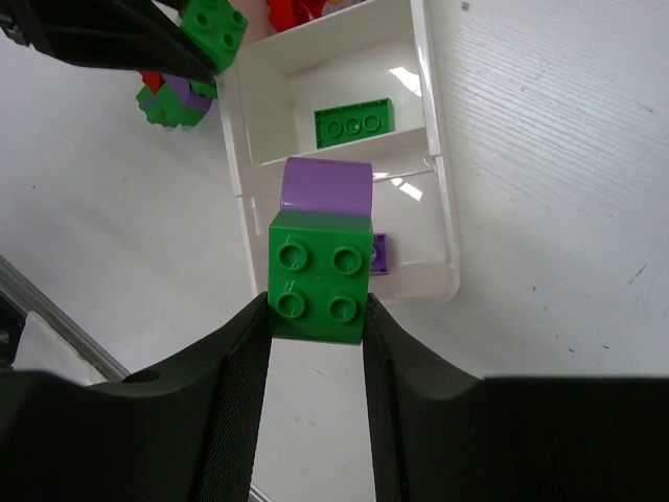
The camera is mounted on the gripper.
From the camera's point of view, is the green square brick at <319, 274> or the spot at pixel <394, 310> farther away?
spot at pixel <394, 310>

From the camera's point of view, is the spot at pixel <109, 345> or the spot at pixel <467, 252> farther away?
spot at pixel <109, 345>

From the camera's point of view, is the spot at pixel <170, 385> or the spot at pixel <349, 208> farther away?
spot at pixel <349, 208>

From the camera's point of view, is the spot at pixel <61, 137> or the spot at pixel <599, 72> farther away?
spot at pixel <61, 137>

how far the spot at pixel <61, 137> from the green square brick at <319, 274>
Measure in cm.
50.3

